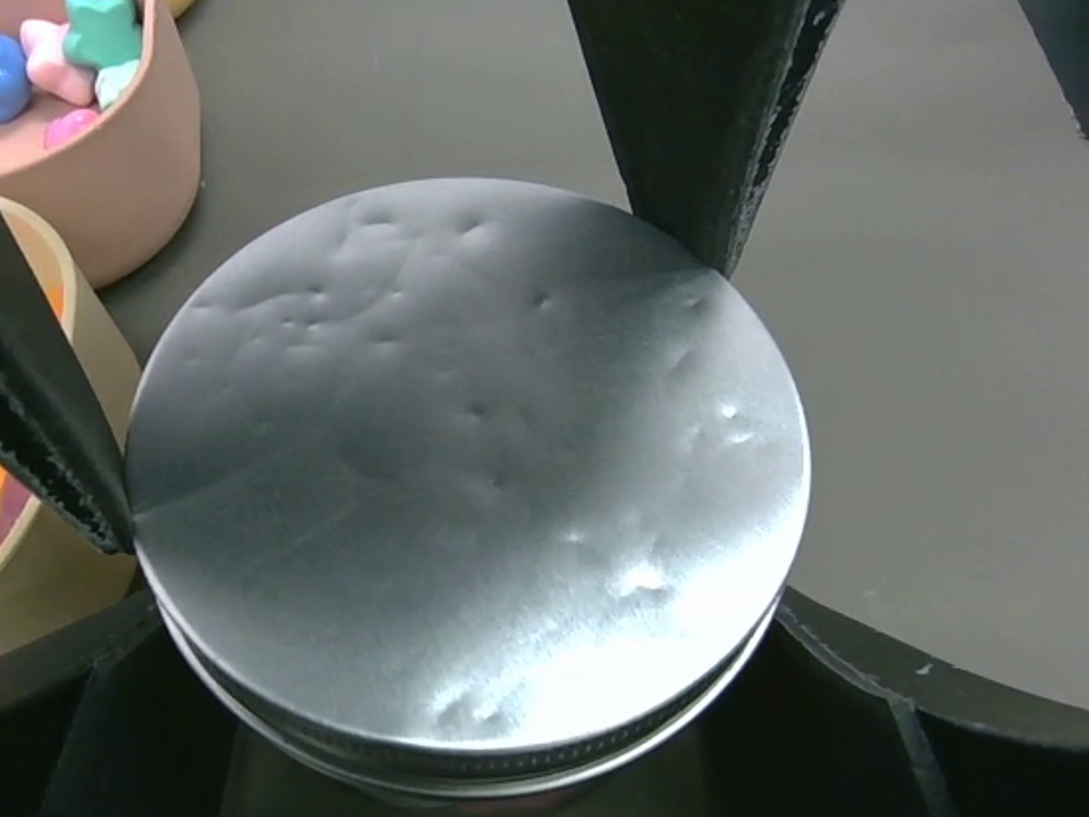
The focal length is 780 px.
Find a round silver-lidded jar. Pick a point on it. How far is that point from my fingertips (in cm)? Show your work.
Where the fingertips would meet: at (469, 559), depth ≈ 14.9 cm
Round silver-lidded jar: at (469, 466), depth ≈ 8.6 cm
Ahead = object depth - fingertip depth = 8.6 - 14.9 = -6.3 cm
Right of the fingertips ≈ 0.0 cm
Down from the fingertips ≈ -1.8 cm
Straight-line distance = √(ahead² + right² + down²) = √((-6.3)² + 0.0² + (-1.8)²) = 6.6 cm
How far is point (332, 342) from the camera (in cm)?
9.5
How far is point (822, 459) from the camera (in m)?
0.160
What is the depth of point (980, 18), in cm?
22.6
